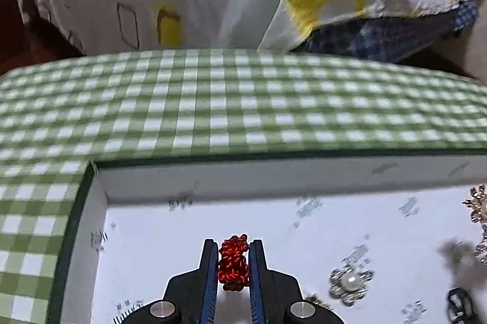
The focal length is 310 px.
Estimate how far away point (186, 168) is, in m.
0.17
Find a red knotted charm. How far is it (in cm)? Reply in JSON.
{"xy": [232, 272], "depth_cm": 11.6}
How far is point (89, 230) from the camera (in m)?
0.15
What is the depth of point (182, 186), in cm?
18.0
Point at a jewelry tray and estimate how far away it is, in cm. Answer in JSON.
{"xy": [386, 215], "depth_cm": 18.2}
